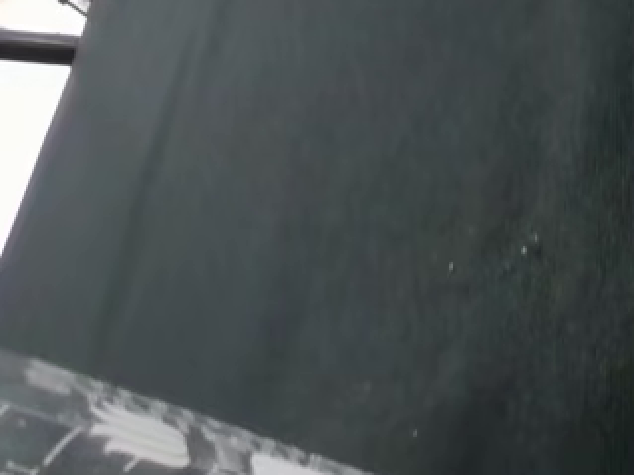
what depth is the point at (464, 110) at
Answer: The depth is 0.217 meters.
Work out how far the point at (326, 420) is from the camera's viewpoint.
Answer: Estimated at 0.216 meters.
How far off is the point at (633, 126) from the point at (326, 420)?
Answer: They're about 0.081 meters apart.
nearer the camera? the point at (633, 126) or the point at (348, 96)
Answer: The point at (633, 126) is nearer the lens.
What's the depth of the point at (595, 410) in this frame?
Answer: The depth is 0.150 meters.
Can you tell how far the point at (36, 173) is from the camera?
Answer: Around 0.631 meters.
